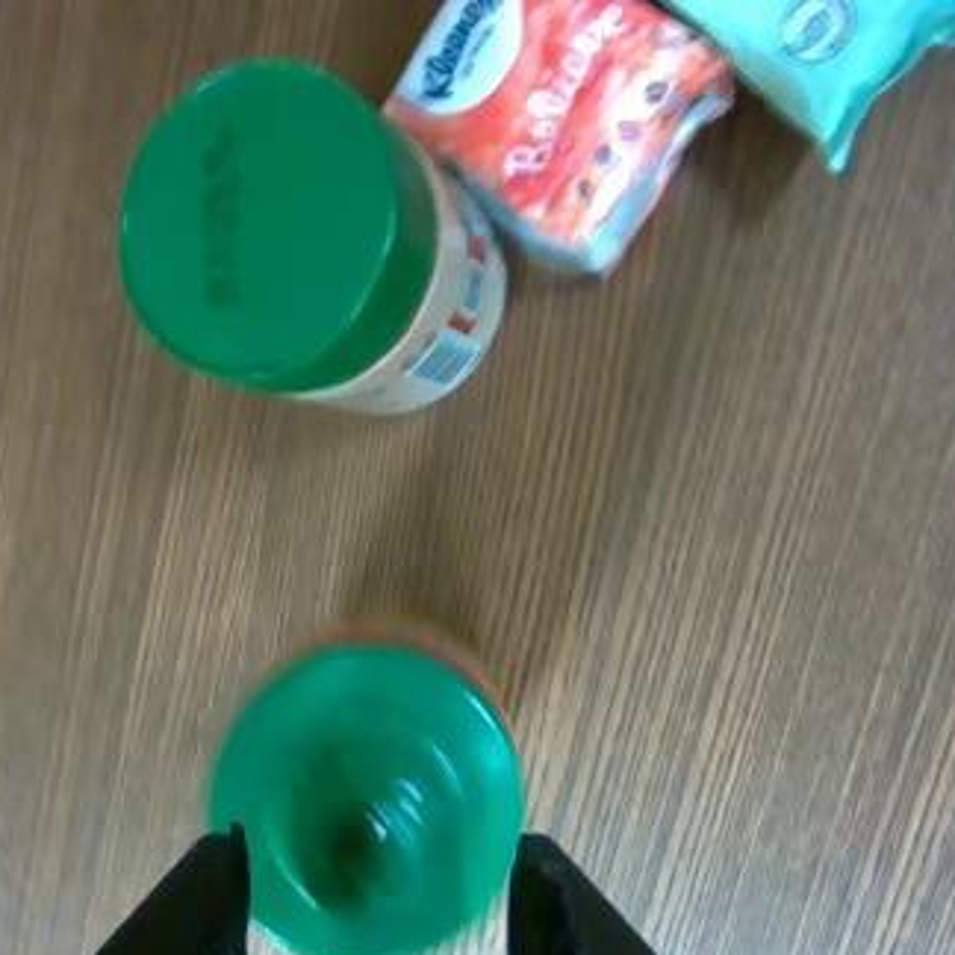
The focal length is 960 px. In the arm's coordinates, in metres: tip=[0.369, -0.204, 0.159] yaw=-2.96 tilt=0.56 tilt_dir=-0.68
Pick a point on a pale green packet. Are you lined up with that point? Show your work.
Pale green packet: pixel (820, 54)
Where the gripper would land: (626, 655)
Error right in the image: about 0.044 m
Error up in the image: about 0.133 m
Image right, in the arm's axes = (cos(yaw), sin(yaw)) = (cos(-2.96), sin(-2.96)) = (-0.984, -0.181)
Image up, in the arm's axes = (-sin(yaw), cos(yaw)) = (0.181, -0.984)
Move = error right * image right + error up * image up = 0.044 * (-0.984, -0.181) + 0.133 * (0.181, -0.984) = (-0.019, -0.139) m
New position = tip + move = (0.369, -0.204) + (-0.019, -0.139) = (0.350, -0.343) m
Length of the move = sqrt((-0.019)^2 + (-0.139)^2) = 0.140 m
Lined up (within 0.02 m)? 0.140 >= 0.02, so no
